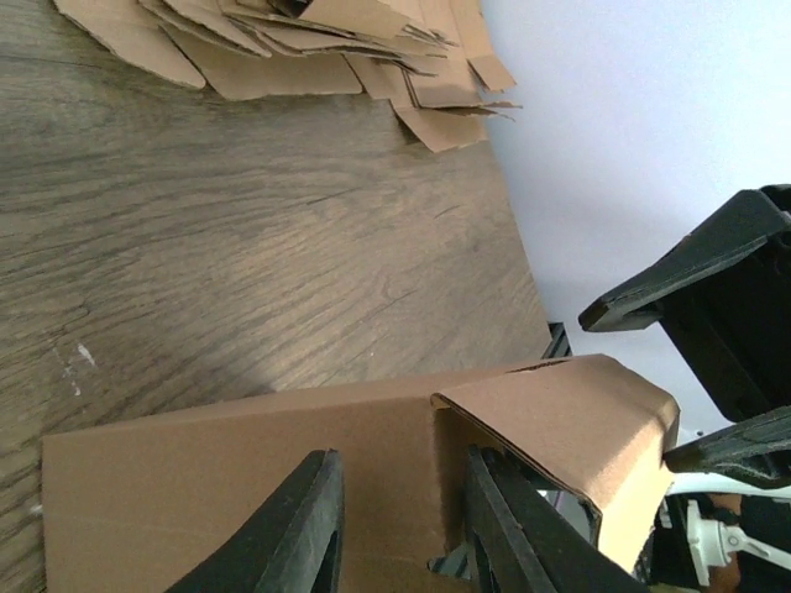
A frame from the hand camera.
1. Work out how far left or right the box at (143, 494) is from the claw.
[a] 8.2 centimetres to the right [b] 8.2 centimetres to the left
b
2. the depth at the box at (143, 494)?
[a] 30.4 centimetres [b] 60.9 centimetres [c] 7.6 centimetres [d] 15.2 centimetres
d
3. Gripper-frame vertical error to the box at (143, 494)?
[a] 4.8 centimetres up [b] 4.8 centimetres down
b
